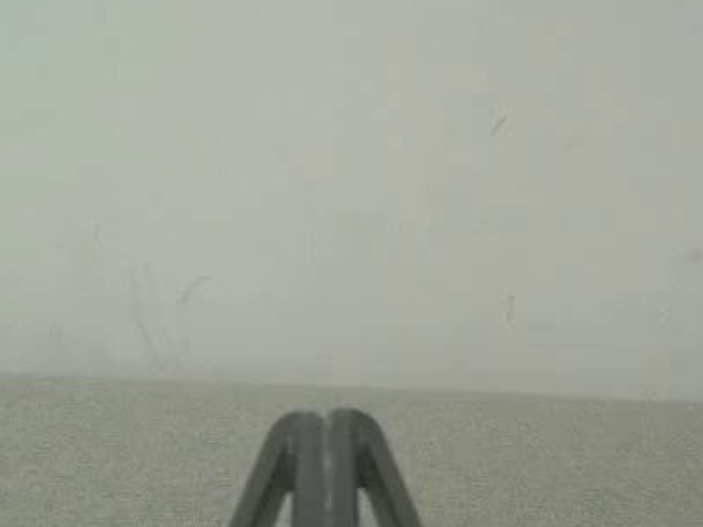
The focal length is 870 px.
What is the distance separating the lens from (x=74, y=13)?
1.527 feet

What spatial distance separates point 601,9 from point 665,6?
0.036 m

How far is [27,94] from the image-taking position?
483 mm

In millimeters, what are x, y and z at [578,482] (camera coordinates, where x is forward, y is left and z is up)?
(385, -102, -99)

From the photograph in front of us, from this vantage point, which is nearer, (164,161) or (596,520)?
(596,520)

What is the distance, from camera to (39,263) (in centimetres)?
52.5

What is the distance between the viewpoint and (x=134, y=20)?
1.537ft

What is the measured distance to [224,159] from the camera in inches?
19.80

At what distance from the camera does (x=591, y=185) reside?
20.68 inches

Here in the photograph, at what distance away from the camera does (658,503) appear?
373 mm

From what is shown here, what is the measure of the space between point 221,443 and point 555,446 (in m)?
0.161

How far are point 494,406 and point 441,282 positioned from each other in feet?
0.356

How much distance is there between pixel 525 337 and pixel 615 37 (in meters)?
0.194

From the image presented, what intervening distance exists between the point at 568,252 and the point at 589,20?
0.141 meters

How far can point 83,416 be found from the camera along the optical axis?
1.397 ft

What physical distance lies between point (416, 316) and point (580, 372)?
4.82 inches

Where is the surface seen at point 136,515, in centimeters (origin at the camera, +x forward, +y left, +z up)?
(34.2, 8.6, -10.1)

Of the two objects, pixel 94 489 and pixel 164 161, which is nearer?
pixel 94 489

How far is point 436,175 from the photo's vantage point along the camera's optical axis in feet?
1.689

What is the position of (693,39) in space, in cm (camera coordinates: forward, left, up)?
(49.2, -19.2, 12.6)
